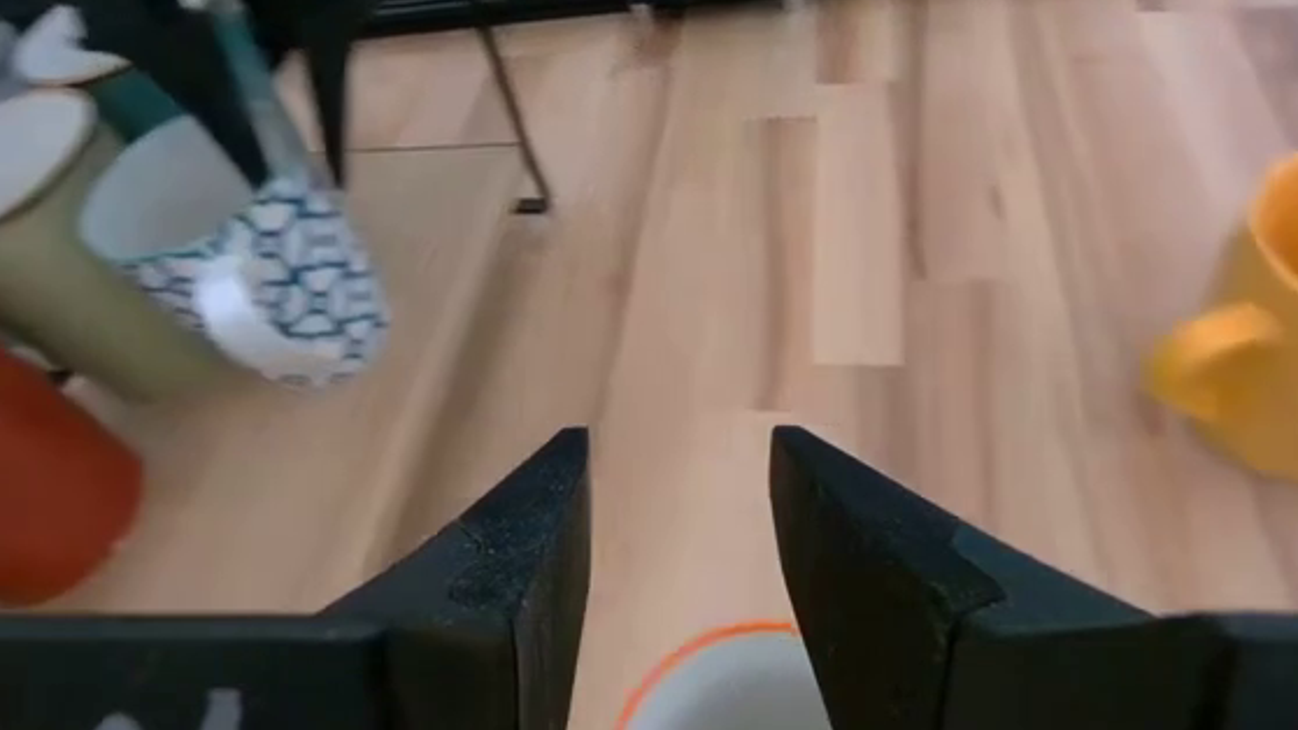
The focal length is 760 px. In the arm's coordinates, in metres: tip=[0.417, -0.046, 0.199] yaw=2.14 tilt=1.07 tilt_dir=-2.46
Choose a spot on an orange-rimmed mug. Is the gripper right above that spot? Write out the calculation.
Orange-rimmed mug: pixel (729, 689)
Where the gripper would land: (743, 672)
Offset right in the image ≈ -0.005 m
Offset up in the image ≈ -0.002 m
Image right, in the arm's axes = (cos(yaw), sin(yaw)) = (cos(2.14), sin(2.14)) = (-0.539, 0.842)
Image up, in the arm's axes = (-sin(yaw), cos(yaw)) = (-0.842, -0.539)
Move = offset right × image right + offset up × image up = -0.005 × (-0.539, 0.842) + (-0.002) × (-0.842, -0.539) = (0.004, -0.003) m
New position = tip + move = (0.417, -0.046) + (0.004, -0.003) = (0.421, -0.049) m
Distance to move = √(0.004² + (-0.003)²) = 0.005 m
Lined up (within 0.02 m)? 0.005 < 0.02, so yes
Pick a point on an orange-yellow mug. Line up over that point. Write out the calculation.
Orange-yellow mug: pixel (1261, 363)
Where the gripper would land: (743, 672)
Offset right in the image ≈ 0.173 m
Offset up in the image ≈ 0.091 m
Image right, in the arm's axes = (cos(yaw), sin(yaw)) = (cos(2.14), sin(2.14)) = (-0.539, 0.842)
Image up, in the arm's axes = (-sin(yaw), cos(yaw)) = (-0.842, -0.539)
Move = offset right × image right + offset up × image up = 0.173 × (-0.539, 0.842) + 0.091 × (-0.842, -0.539) = (-0.170, 0.097) m
New position = tip + move = (0.417, -0.046) + (-0.170, 0.097) = (0.247, 0.051) m
Distance to move = √((-0.170)² + 0.097²) = 0.196 m
Lined up to begin with (within 0.02 m)? 0.196 ≥ 0.02, so no
